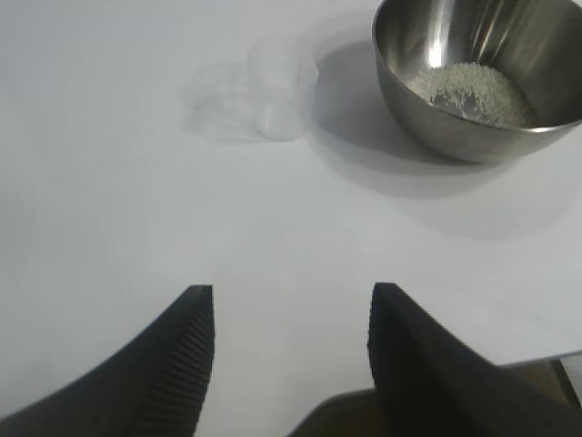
Question: Which object has the greater depth, the point at (x=316, y=37) or the point at (x=201, y=253)?
[a] the point at (x=201, y=253)
[b] the point at (x=316, y=37)
Answer: [b]

Question: how far the point at (x=201, y=253) from the point at (x=83, y=27)
[a] 6.0 in
[b] 12.6 in
Answer: [b]

Question: Determine whether the point at (x=421, y=421) or the point at (x=83, y=27) is closer to the camera.
[a] the point at (x=421, y=421)
[b] the point at (x=83, y=27)
Answer: [a]

Question: Need depth of the point at (x=98, y=411) from the camera.
[a] 2.7 in
[b] 1.5 in
[c] 4.6 in
[d] 8.1 in
Answer: [a]

